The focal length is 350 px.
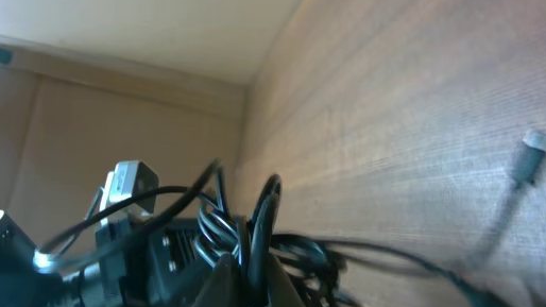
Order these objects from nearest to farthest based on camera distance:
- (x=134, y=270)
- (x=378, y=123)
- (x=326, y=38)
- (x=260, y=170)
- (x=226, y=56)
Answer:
(x=134, y=270)
(x=378, y=123)
(x=326, y=38)
(x=260, y=170)
(x=226, y=56)

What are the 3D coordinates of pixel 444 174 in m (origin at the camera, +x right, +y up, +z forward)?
(0.125, -0.015, 0.261)

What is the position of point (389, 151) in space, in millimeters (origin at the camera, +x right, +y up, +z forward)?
(108, 2, 328)

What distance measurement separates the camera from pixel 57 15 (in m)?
0.800

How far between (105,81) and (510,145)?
1.031 metres

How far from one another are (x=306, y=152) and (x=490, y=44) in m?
0.308

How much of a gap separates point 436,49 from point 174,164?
2.752 ft

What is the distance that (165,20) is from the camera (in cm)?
79.0

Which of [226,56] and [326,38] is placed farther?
[226,56]

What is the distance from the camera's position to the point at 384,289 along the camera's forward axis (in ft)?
0.993

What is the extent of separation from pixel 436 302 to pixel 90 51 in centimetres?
102.7

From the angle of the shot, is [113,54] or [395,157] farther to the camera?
[113,54]

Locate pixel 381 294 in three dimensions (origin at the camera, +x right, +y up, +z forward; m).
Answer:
(0.093, -0.121, 0.305)

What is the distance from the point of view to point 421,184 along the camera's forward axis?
0.282 meters

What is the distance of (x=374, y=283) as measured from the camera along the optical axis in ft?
1.040

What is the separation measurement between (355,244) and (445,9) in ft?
0.743

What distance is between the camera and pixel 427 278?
0.853ft

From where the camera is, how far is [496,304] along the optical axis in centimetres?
20.7

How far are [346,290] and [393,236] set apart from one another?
0.302 feet

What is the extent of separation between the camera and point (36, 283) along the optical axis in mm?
251

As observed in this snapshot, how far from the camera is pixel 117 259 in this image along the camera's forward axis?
0.246 meters

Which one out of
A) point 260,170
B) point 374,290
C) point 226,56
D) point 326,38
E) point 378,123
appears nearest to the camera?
point 374,290

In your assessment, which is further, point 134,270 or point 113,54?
point 113,54
